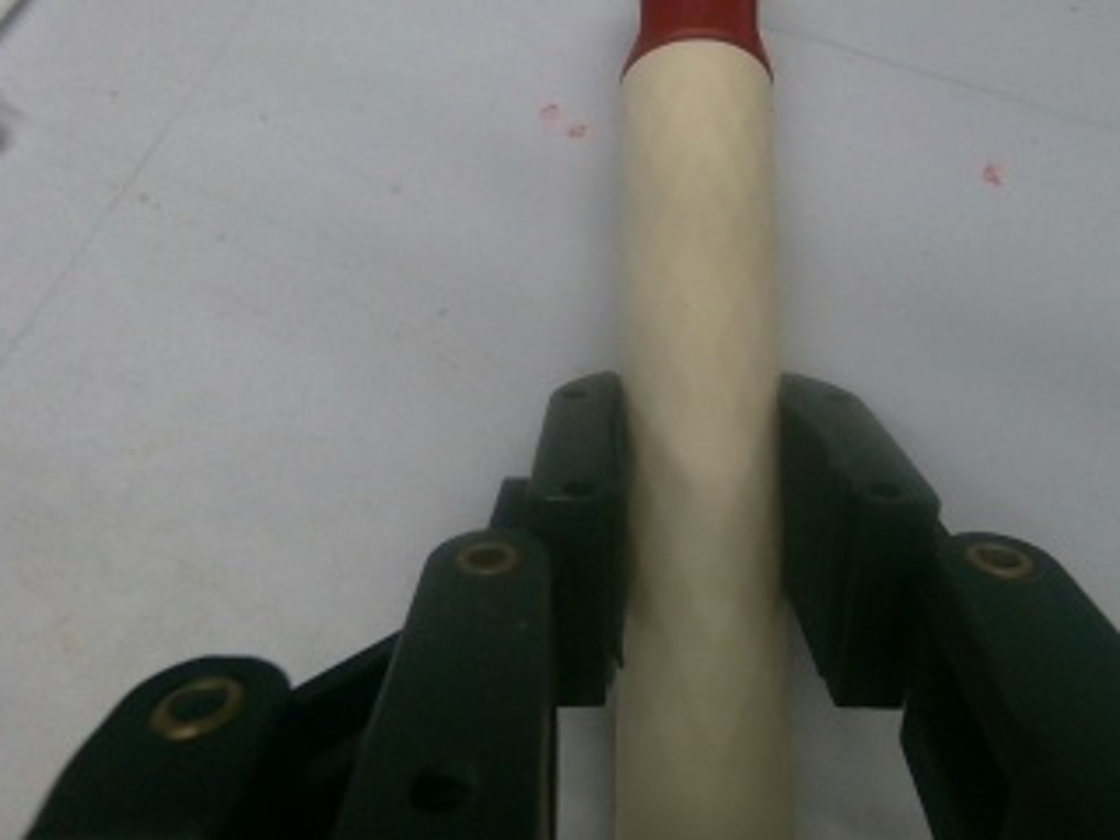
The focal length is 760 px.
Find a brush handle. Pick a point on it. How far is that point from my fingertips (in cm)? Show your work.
Where the fingertips would meet: pixel (695, 464), depth ≈ 11.2 cm
Brush handle: pixel (701, 264), depth ≈ 9.1 cm
Forward = object depth − fingertip depth = 9.1 − 11.2 = -2.1 cm
Right of the fingertips ≈ -0.1 cm
Down from the fingertips ≈ -2.5 cm
Distance = √(forward² + right² + down²) = √((-2.1)² + (-0.1)² + (-2.5)²) = 3.3 cm
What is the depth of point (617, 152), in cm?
13.0
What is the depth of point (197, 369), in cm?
11.7
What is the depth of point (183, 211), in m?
0.125
